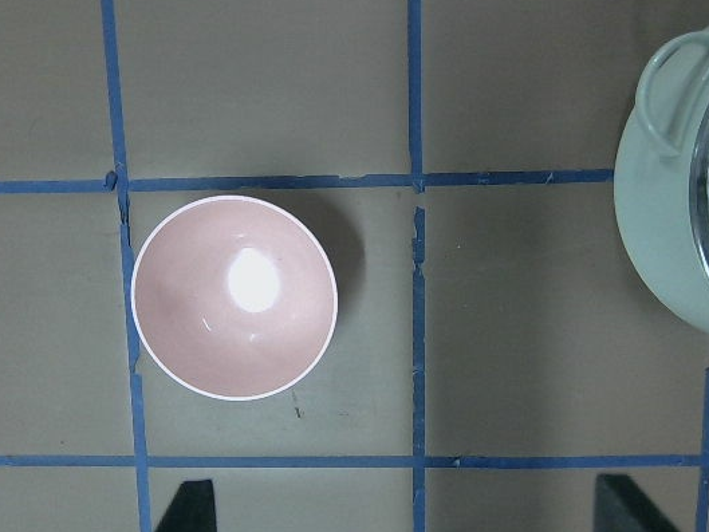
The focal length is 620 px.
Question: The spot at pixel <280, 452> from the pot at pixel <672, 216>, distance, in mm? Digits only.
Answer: 355

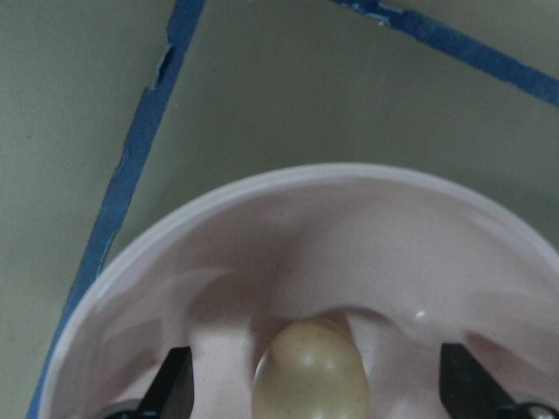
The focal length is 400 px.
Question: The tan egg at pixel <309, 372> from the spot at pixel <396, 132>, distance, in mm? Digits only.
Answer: 98

